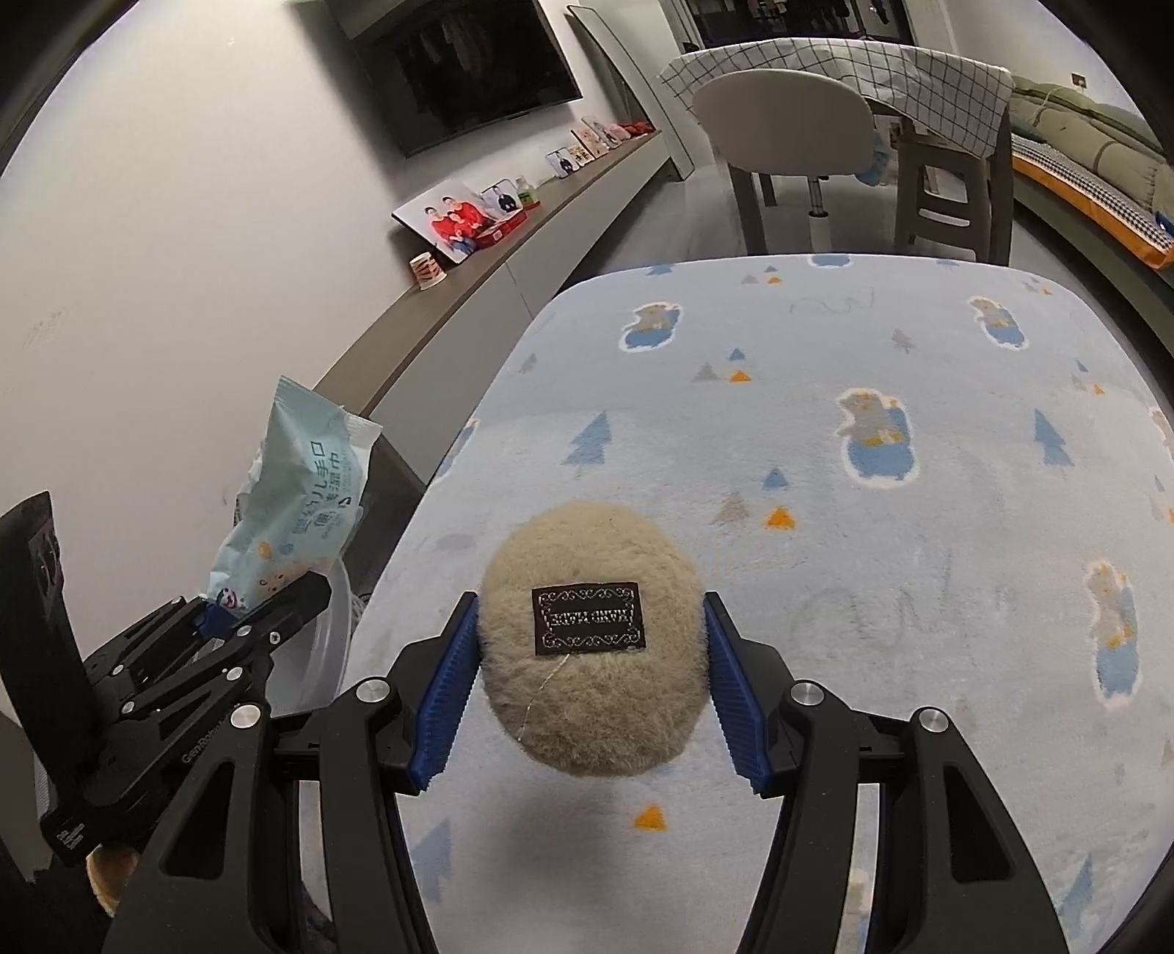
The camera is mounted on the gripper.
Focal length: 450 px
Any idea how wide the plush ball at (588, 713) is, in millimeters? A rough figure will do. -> 55
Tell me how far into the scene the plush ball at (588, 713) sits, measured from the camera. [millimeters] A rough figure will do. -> 95
